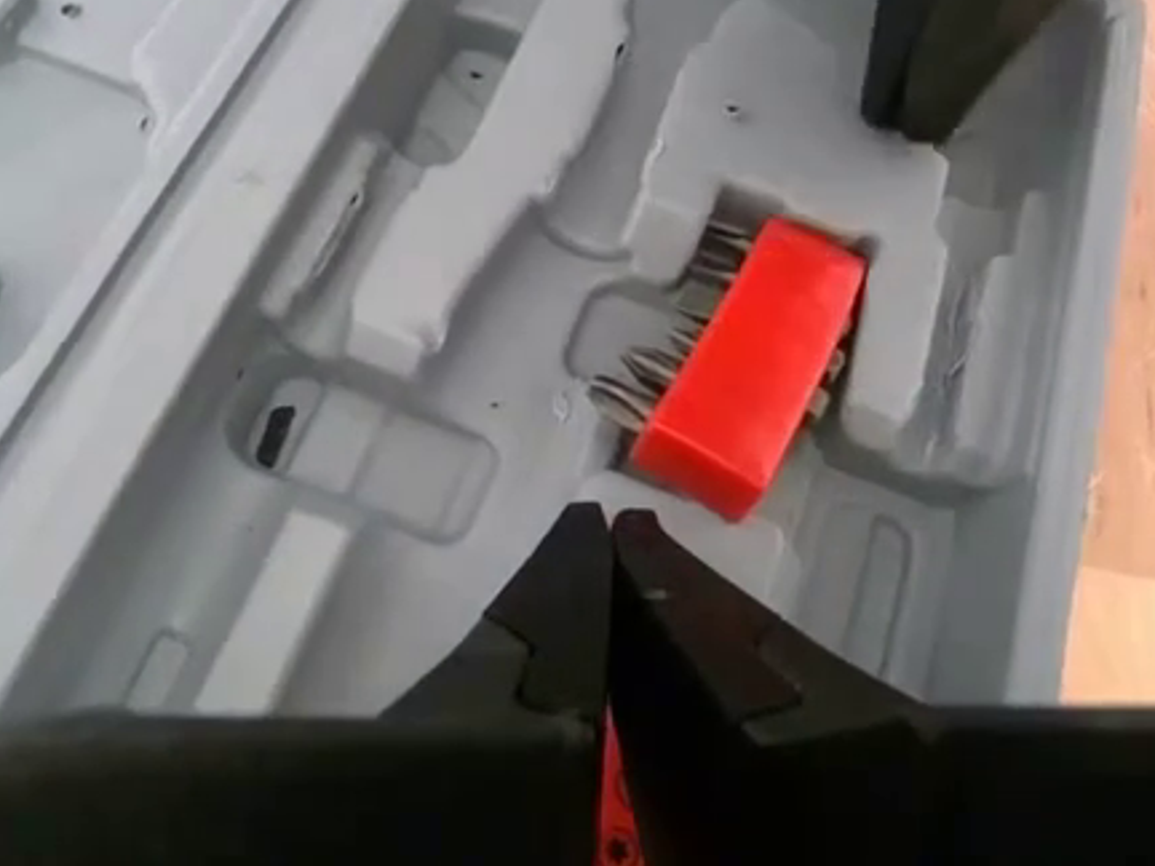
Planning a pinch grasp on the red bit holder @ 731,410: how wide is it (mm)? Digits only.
17
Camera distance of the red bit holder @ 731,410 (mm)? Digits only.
113
